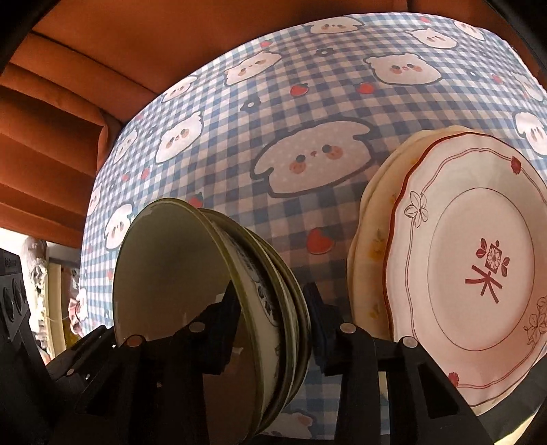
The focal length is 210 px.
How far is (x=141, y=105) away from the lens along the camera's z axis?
14.85 inches

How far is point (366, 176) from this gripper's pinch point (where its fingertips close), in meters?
0.119

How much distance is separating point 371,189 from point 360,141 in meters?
0.076

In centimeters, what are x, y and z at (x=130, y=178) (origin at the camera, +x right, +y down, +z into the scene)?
(-26.1, -10.4, 31.4)

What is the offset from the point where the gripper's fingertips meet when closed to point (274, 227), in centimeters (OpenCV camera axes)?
(0.1, -4.3, 5.1)

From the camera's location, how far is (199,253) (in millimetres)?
126

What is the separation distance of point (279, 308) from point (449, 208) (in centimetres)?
12.3

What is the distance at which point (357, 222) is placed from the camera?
0.154m

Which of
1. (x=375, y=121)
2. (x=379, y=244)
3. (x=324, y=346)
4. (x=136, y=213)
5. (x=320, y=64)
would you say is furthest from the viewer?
(x=136, y=213)

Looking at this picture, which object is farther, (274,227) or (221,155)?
(221,155)

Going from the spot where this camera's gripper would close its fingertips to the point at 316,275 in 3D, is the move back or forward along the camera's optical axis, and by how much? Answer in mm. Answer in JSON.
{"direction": "forward", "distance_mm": 29}

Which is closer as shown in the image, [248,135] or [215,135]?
[248,135]

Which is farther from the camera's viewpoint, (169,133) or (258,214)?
(169,133)

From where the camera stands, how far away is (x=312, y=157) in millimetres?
182

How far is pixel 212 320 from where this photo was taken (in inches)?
3.19

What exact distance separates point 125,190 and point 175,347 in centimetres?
36.2

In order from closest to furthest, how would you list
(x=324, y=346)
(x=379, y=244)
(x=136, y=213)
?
(x=324, y=346) → (x=379, y=244) → (x=136, y=213)

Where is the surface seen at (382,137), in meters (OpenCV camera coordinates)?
(0.101, -0.090, 0.159)

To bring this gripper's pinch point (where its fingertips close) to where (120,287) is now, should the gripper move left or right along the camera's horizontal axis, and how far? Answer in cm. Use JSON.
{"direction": "left", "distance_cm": 10.3}

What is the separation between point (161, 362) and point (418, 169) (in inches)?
6.12

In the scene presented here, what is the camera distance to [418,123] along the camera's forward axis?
0.147m

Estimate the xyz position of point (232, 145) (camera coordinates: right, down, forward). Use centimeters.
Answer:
(-4.5, -10.2, 22.4)

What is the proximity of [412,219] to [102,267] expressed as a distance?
45.0 centimetres

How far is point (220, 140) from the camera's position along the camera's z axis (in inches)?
9.23

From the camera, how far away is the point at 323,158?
17.7 centimetres

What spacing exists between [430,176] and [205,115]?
291 millimetres

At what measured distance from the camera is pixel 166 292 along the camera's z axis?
0.413ft
